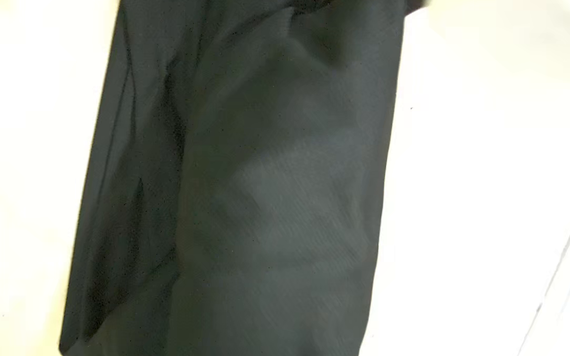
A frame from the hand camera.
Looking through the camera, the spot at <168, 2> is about eighteen centimetres away.
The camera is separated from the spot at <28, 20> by seventeen centimetres.
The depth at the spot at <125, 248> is seventeen centimetres.
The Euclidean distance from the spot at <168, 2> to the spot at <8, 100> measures nine centimetres.
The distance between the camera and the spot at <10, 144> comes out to sixteen centimetres.
